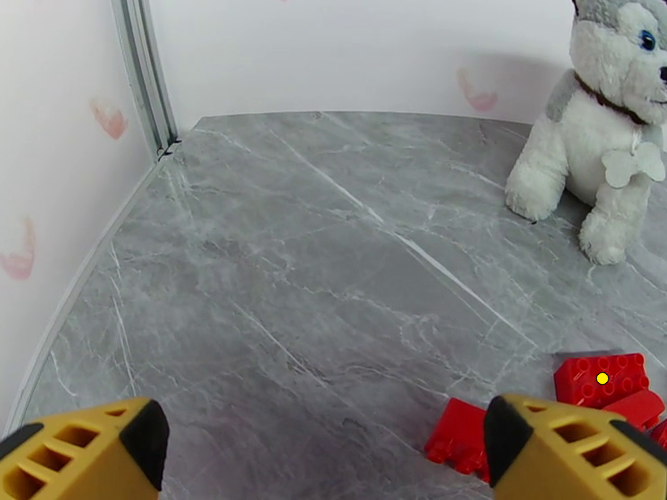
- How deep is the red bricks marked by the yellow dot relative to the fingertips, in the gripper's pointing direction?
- 40 mm.
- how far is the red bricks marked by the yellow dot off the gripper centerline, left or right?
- 152 mm to the right.
